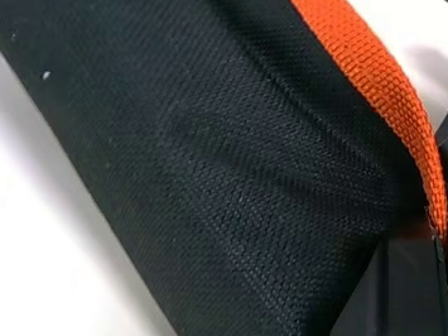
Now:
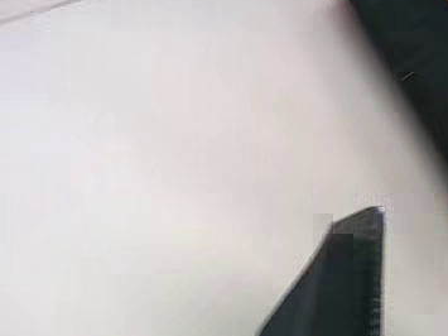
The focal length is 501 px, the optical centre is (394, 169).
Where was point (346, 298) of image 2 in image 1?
on the gripper
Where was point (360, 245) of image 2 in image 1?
on the gripper
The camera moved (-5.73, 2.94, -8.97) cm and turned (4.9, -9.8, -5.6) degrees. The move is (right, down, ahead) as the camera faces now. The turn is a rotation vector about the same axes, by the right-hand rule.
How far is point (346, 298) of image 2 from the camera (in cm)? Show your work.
In image 1: it moves with the camera, so can't triangulate
Depth ≈ 6.7 cm
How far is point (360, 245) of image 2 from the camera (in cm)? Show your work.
In image 1: it moves with the camera, so can't triangulate
Depth ≈ 7.5 cm
